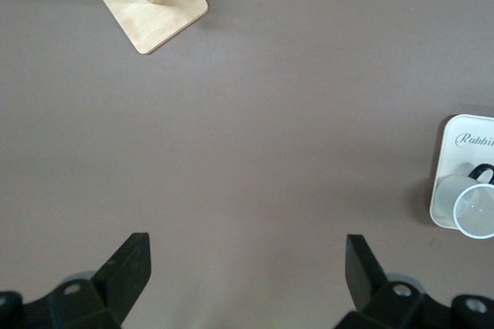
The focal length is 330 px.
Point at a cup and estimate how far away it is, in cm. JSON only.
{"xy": [478, 206], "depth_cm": 62.9}
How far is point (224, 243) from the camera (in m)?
0.669
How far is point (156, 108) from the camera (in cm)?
65.0
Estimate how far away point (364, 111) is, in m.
0.634
